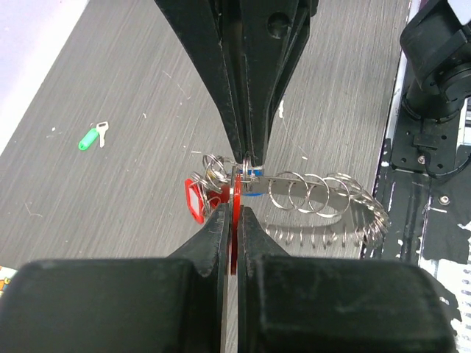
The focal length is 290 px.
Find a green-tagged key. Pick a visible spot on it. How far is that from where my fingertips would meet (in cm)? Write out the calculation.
Where the fingertips would meet: pixel (231, 210), depth ≈ 14.9 cm
Green-tagged key: pixel (89, 139), depth ≈ 53.8 cm
Ahead = object depth - fingertip depth = 53.8 - 14.9 = 38.9 cm
Right of the fingertips ≈ -27.2 cm
Down from the fingertips ≈ -8.9 cm
Straight-line distance = sqrt(ahead^2 + right^2 + down^2) = sqrt(38.9^2 + (-27.2)^2 + (-8.9)^2) = 48.3 cm
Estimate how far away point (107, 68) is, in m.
0.60
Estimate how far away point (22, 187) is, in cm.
54.5
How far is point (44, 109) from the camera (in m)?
0.61
